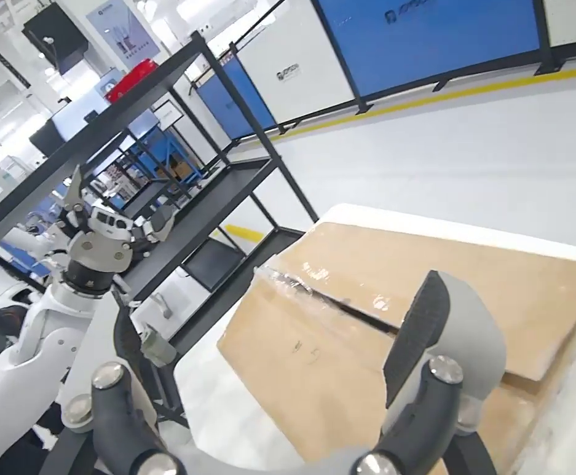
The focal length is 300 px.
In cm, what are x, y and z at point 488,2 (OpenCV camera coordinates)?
(113.5, -133.6, 166.2)

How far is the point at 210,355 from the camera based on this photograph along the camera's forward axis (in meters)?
0.596

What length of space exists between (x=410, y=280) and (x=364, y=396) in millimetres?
117

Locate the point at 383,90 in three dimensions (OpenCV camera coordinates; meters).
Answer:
(0.770, -1.179, 2.463)

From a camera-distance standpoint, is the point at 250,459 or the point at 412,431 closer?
the point at 412,431

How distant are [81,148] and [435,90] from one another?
2.455 metres

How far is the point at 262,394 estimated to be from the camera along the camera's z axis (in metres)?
0.286

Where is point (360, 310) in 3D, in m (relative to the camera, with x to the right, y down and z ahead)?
(0.068, 0.072, 0.283)

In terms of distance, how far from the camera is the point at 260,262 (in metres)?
1.142

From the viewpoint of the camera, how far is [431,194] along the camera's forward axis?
148.0cm

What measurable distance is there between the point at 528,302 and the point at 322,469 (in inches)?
9.23

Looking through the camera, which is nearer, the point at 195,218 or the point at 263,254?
the point at 195,218

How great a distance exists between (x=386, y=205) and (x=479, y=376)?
1602 mm

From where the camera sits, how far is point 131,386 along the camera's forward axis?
0.074 metres

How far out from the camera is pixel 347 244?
38.6 cm

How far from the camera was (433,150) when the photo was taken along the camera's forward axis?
1.752 meters

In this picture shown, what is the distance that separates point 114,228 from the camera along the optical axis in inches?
15.62

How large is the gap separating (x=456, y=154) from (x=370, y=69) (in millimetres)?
1185

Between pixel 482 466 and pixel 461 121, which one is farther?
pixel 461 121

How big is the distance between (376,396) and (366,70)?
2664 mm

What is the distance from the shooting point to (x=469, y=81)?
2128 mm

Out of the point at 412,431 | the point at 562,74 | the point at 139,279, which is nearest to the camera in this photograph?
the point at 412,431

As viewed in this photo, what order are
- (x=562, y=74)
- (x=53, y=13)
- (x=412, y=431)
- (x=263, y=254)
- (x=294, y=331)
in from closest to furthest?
1. (x=412, y=431)
2. (x=294, y=331)
3. (x=263, y=254)
4. (x=562, y=74)
5. (x=53, y=13)
